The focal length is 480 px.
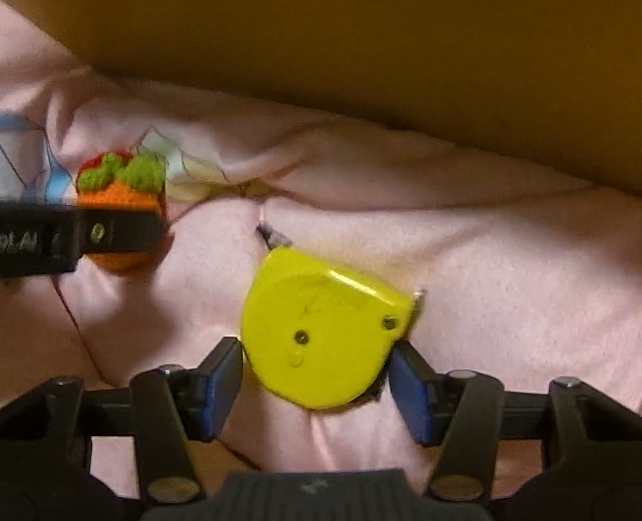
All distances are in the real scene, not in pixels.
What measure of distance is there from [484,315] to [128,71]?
19.8 cm

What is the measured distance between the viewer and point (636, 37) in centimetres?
7.8

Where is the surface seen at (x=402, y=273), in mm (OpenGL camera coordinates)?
(27, -4, -160)

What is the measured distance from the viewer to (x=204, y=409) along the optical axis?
3.94 inches

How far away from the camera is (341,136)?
0.18 m

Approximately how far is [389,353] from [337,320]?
0.69 inches

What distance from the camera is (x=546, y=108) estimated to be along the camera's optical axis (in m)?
0.12

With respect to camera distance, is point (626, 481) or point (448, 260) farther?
point (448, 260)

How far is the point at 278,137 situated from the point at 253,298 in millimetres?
73

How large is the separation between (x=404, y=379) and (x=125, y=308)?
0.435ft

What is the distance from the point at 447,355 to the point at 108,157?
15.6 cm

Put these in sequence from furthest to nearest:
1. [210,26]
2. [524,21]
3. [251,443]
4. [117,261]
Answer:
[117,261] → [251,443] → [210,26] → [524,21]

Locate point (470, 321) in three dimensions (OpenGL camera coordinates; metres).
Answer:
(0.048, -0.020, -0.151)

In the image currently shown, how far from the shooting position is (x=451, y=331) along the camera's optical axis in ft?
0.50

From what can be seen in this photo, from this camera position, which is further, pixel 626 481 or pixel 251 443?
pixel 251 443

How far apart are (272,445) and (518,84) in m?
0.14

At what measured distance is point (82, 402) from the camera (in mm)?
85

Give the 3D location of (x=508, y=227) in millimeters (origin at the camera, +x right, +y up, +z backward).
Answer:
(64, 11, -155)

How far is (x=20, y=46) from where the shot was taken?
0.19 meters

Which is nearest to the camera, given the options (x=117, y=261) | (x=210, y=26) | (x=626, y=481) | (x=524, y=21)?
(x=626, y=481)

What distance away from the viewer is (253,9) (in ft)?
0.41

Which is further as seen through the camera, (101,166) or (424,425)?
(101,166)

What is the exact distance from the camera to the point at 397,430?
0.15 metres
